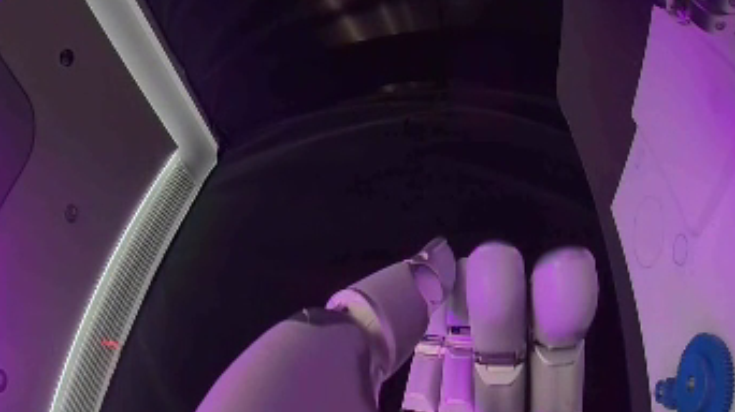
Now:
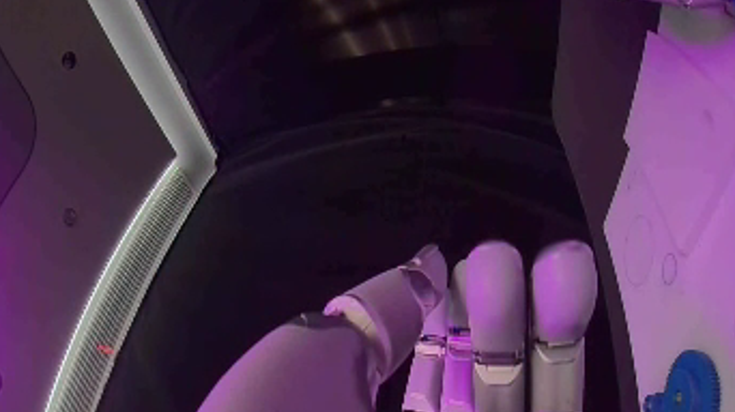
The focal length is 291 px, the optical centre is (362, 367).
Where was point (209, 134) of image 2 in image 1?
[209, 124]
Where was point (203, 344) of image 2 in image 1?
[207, 336]
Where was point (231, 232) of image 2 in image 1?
[233, 223]
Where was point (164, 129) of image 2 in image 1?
[164, 122]
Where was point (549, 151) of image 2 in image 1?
[555, 134]
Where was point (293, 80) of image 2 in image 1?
[293, 68]
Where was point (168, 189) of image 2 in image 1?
[170, 181]
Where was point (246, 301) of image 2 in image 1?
[249, 291]
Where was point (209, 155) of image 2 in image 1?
[210, 146]
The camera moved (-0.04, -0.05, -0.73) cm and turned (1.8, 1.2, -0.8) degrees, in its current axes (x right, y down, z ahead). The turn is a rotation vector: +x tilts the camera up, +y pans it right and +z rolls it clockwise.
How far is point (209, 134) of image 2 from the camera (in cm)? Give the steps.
Match in image 1: (209, 124)
Lens distortion: too large to triangulate
Depth ~ 142.7 cm
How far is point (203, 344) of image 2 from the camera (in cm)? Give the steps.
Match in image 1: (207, 336)
Lens distortion: too large to triangulate
Depth ~ 85.3 cm
